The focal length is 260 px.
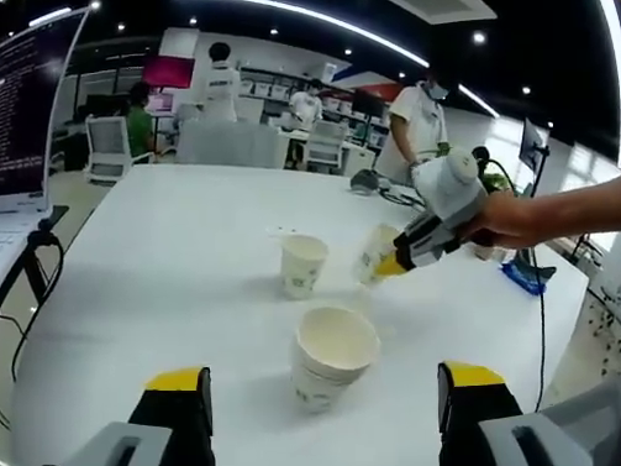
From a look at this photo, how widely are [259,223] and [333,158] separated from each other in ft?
9.33

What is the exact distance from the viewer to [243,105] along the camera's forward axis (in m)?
2.71

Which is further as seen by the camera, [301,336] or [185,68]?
[185,68]

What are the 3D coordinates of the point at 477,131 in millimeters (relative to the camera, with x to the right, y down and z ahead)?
(3756, -2393, 4761)

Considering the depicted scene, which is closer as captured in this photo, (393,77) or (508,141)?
(508,141)

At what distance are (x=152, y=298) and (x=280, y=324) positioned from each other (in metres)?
0.20

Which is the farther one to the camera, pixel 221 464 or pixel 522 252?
pixel 522 252

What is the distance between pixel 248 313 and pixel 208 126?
92.2cm

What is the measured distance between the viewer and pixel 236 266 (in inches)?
18.23

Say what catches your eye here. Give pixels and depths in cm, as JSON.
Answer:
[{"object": "single cup", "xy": [303, 263], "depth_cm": 38.1}, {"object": "lifted cup", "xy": [377, 254], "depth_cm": 36.8}, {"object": "white table", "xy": [143, 284], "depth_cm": 35.8}]

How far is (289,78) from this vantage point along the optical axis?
4520mm

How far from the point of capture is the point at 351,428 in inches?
8.93

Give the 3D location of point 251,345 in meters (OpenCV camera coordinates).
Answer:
(-0.079, 0.146, 0.313)

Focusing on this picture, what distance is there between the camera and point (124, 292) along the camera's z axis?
1.082 ft

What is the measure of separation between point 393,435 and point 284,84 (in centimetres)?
538.2

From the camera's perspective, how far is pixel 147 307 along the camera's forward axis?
320 millimetres

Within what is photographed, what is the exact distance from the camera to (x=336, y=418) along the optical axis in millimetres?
237

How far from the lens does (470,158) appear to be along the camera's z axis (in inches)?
9.40
